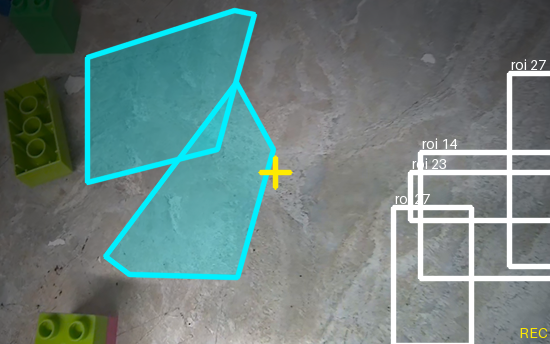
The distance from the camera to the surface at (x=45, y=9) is 23.9 centimetres.
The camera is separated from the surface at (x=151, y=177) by 24.7 centimetres.
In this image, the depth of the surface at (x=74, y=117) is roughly 25.4 centimetres.
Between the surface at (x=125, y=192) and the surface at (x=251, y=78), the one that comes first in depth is the surface at (x=125, y=192).
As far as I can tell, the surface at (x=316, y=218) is 25.1 centimetres from the camera.
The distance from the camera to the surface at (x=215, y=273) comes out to 23.1 centimetres.
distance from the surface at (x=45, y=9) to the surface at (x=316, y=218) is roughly 22.4 centimetres
